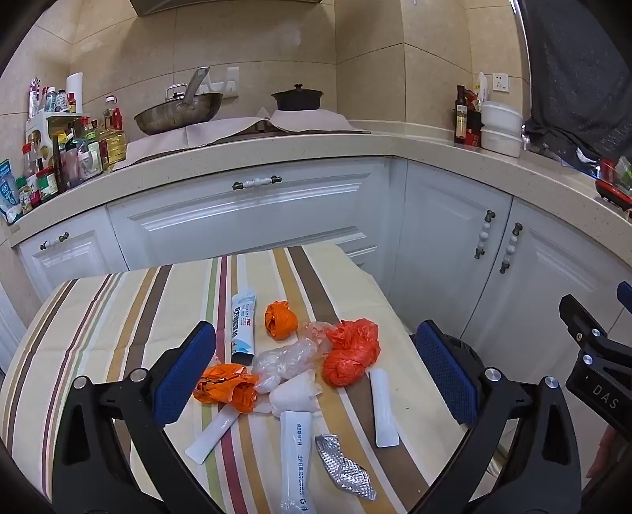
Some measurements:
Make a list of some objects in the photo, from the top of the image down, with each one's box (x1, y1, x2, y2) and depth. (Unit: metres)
- black cooking pot: [271, 84, 323, 111], 0.715 m
- dark glass bottle: [454, 85, 467, 144], 0.653 m
- white plastic container: [481, 127, 523, 158], 0.608 m
- white plastic packet: [231, 291, 256, 366], 0.253 m
- orange plastic bag: [265, 301, 298, 340], 0.281 m
- orange plastic bag: [322, 318, 380, 387], 0.244 m
- white plastic packet: [252, 339, 318, 393], 0.219 m
- orange plastic bag: [193, 363, 258, 413], 0.185 m
- white plastic strip: [369, 368, 400, 448], 0.178 m
- white plastic packet: [269, 370, 322, 417], 0.196 m
- white plastic strip: [185, 404, 240, 465], 0.167 m

